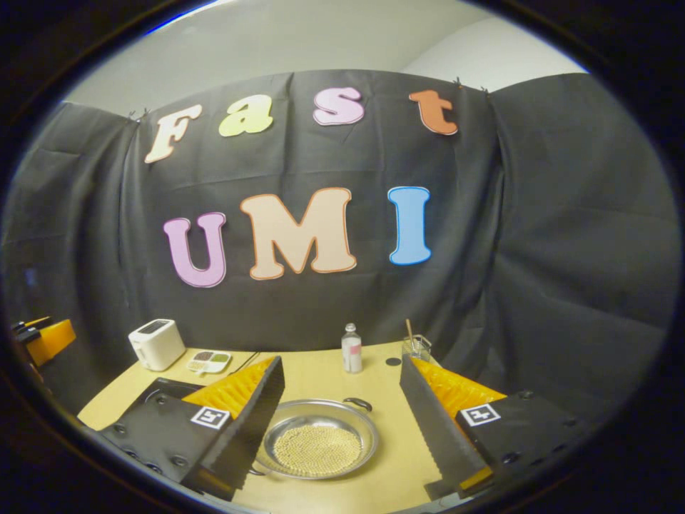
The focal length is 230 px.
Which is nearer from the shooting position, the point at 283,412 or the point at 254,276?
the point at 283,412

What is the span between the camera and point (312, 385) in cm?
59.9

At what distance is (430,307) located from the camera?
857mm

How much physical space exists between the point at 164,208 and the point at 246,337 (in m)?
0.683

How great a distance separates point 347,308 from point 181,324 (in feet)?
2.355

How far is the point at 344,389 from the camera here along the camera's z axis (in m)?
0.576

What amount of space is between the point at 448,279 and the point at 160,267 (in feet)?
3.873

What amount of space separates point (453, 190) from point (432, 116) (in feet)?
1.353

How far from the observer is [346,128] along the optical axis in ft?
2.499

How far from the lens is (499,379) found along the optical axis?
690 millimetres

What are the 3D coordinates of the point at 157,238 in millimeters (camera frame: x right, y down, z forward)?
(-758, -95, 710)

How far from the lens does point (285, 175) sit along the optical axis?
75.1cm

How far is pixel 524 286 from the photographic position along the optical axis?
685 millimetres

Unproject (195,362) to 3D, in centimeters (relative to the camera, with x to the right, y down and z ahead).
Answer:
(-56.7, 45.4, 65.8)

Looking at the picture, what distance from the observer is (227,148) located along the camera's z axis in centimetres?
70.7

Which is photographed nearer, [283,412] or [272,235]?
[283,412]

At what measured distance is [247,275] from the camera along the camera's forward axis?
0.779m

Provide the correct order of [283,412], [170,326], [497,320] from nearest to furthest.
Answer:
1. [283,412]
2. [170,326]
3. [497,320]

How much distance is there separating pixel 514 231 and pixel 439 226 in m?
0.340

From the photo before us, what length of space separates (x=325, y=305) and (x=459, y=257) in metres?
0.570

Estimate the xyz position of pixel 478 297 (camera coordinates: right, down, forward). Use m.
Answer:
(0.607, 0.200, 0.881)

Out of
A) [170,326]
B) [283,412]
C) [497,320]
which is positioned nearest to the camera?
[283,412]

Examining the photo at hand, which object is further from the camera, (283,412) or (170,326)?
(170,326)
